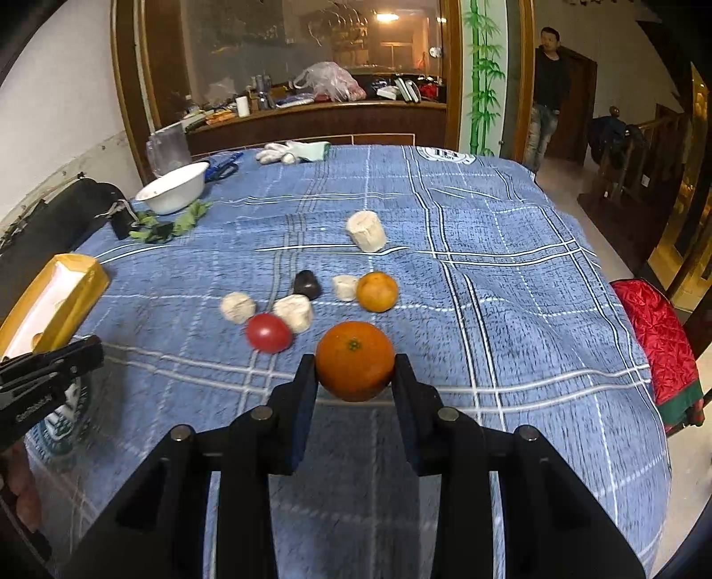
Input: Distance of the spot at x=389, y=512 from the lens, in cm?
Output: 11.0
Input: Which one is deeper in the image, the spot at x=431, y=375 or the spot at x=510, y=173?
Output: spot at x=510, y=173
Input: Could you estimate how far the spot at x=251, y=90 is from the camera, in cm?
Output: 83.5
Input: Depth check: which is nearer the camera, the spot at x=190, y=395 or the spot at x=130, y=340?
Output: spot at x=190, y=395
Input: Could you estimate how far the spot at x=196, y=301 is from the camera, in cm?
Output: 23.2
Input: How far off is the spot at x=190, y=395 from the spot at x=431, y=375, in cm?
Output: 17.1
